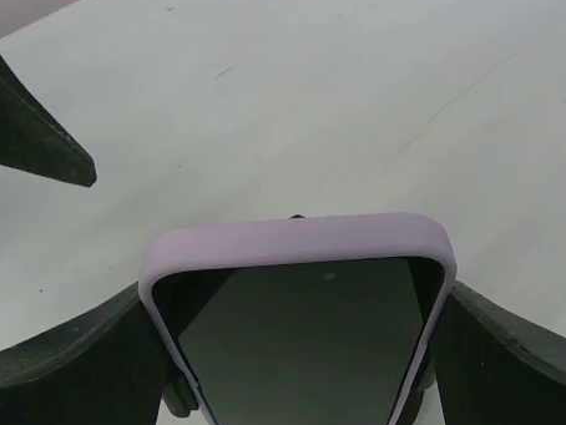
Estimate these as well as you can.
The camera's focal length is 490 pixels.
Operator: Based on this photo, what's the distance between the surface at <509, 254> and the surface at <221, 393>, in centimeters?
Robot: ~27.8 centimeters
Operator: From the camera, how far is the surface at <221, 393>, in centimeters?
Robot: ~15.4 centimeters
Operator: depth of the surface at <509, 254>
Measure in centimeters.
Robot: ~35.7 centimeters
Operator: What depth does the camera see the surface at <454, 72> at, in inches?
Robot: ~18.4 inches
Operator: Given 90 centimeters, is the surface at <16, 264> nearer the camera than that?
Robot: yes
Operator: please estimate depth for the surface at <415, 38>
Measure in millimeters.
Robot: ~501 millimeters
